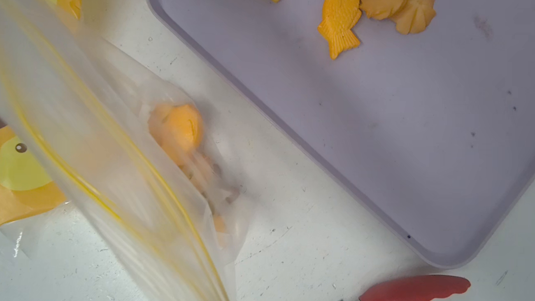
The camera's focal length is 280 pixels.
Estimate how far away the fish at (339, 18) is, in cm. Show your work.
Physical span ≈ 3.6 cm
Endpoints: (322, 17), (358, 20)
Span in the image = √((358 - 322)² + (20 - 17)²) = 36 px
Distance from the camera = focal length × physical span / span in the image = 280 × 3.6 / 36 = 28.0 cm
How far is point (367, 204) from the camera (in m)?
0.259
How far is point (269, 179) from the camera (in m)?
0.267
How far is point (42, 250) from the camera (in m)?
0.264
